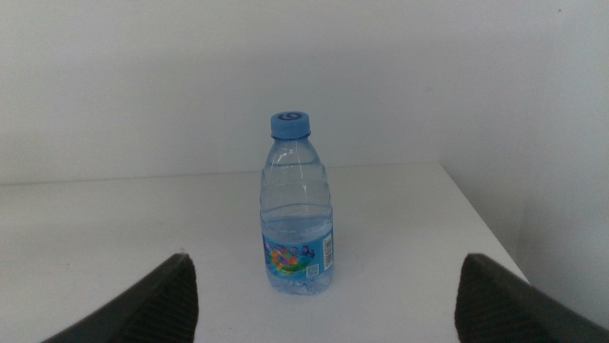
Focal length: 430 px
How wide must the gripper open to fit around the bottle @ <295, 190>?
60 mm
